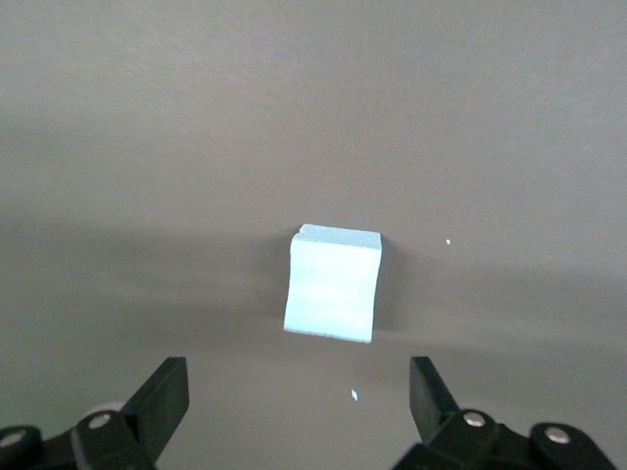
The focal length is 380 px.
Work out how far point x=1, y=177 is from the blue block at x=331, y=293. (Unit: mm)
294 millimeters
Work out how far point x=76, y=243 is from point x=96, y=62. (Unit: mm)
147 millimeters
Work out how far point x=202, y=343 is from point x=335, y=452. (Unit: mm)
154 millimeters
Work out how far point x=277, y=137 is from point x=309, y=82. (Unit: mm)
45 millimeters
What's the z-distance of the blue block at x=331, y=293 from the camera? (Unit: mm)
245 millimeters
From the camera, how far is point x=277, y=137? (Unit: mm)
284 millimeters
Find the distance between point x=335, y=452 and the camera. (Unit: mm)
336 millimeters
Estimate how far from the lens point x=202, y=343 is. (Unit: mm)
327 millimeters
